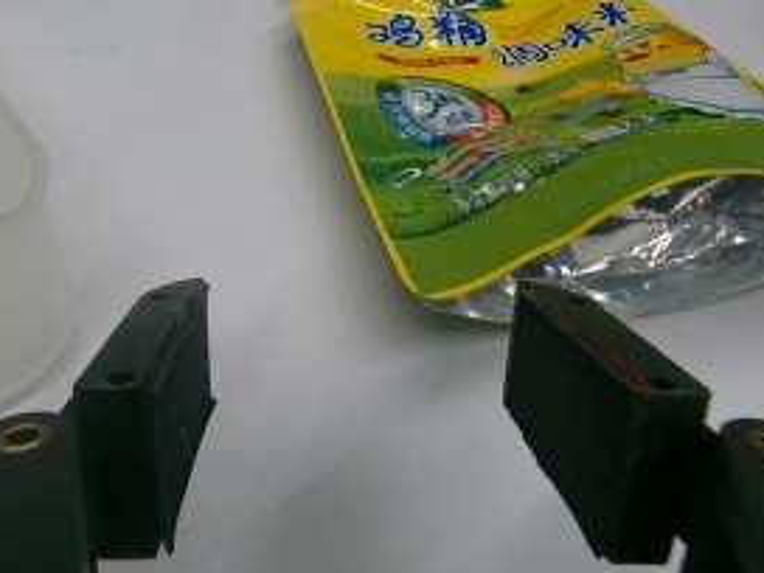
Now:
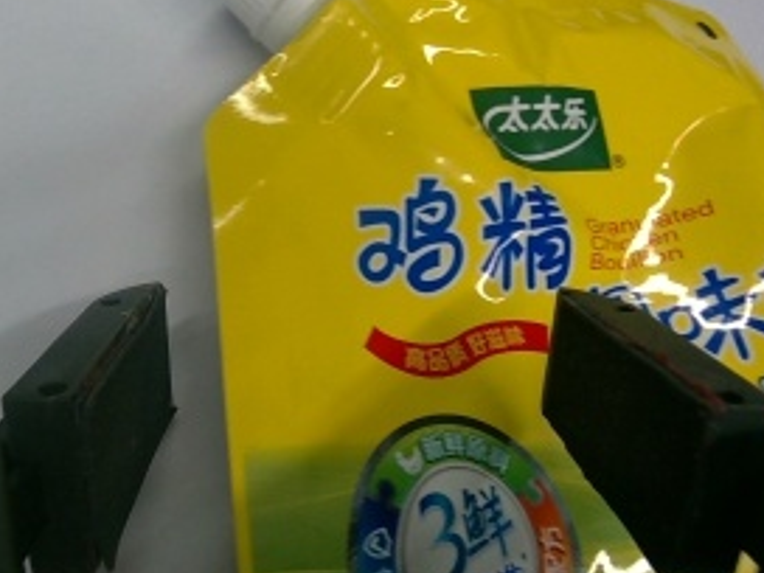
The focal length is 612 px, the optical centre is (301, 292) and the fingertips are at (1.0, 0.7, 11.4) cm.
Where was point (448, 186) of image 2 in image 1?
[410, 15]
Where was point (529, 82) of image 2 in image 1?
out of view
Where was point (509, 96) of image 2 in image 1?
out of view
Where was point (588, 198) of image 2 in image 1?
[494, 17]
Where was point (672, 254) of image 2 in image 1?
[546, 27]
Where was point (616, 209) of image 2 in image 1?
[512, 20]
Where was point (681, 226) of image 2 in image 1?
[548, 17]
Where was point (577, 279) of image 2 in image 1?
[492, 42]
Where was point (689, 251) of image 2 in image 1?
[554, 23]
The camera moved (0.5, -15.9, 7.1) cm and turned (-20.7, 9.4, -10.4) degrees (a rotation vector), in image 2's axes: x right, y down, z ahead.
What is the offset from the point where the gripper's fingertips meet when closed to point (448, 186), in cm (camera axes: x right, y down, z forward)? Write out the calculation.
Match in image 1: (410, 15)
Lens distortion: small
Without the rotation = (410, 15) rotated by (20.7, -9.4, 10.4) degrees = (407, -282)
Shift in y = -282 − 186 = -468 px
Pixels from centre = -282 − 292 = -574 px
Depth = (focal length × move down − pixels from centre × move ahead) ÷ shift = (612 × (-15.9) − (-574) × 7.1) ÷ (-468) = (-9730.8 − (-4075.4)) ÷ (-468) = -5655.4 ÷ (-468) = 12.1 cm
Right of the camera = (x − centre x) × depth ÷ focal length = (448 − 301) × 12.1 ÷ 612 = 2.9 cm
Down from the camera = (y − centre y) × depth ÷ focal length = (186 − 292) × 12.1 ÷ 612 = -2.1 cm
Offset = (right, down, depth) − fingertips = (2.9, -2.1, 12.1) − (1.0, 0.7, 11.4) = (1.9, -2.8, 0.7) cm
Would the fingertips close on that exact spot? no
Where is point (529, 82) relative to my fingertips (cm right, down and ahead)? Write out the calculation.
Match in image 1: out of view, so can't triangulate
Depth ≈ 13.4 cm
Right of the camera = (x − centre x) × depth ÷ focal length = (529 − 301) × 13.4 ÷ 612 = 5.0 cm
Down from the camera = (y − centre y) × depth ÷ focal length = (82 − 292) × 13.4 ÷ 612 = -4.6 cm
Offset = (right, down, depth) − fingertips = (5.0, -4.6, 13.4) − (1.0, 0.7, 11.4) = (4.0, -5.3, 2.0) cm
Would the fingertips close on that exact spot? no
